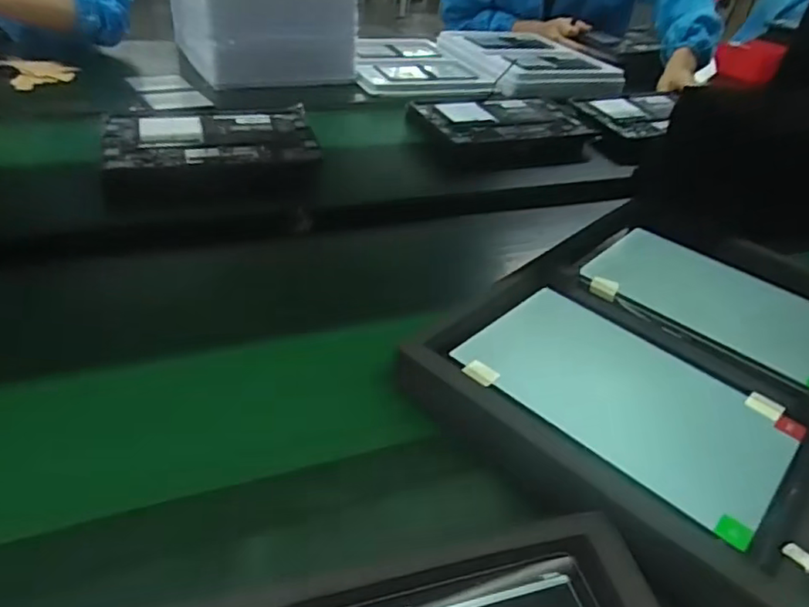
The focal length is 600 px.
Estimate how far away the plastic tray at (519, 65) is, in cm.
113.9
